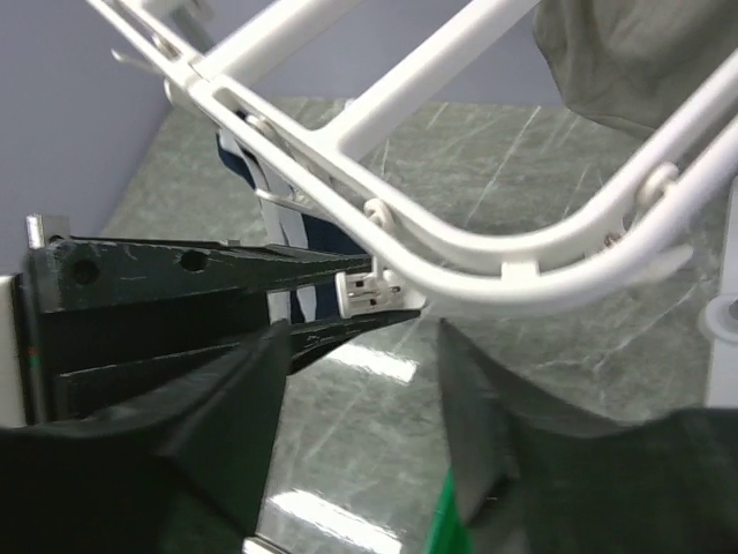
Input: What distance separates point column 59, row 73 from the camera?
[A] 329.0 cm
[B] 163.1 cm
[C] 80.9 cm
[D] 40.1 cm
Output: C
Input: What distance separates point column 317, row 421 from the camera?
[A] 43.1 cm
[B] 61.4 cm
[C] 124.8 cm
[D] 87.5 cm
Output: B
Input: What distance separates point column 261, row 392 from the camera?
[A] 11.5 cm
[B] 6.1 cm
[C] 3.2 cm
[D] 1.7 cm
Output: A
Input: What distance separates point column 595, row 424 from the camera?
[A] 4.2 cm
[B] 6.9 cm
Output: B
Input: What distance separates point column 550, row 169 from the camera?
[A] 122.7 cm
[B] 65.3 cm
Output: B
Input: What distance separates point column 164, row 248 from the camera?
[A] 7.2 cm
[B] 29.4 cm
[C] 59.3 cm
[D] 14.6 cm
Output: D
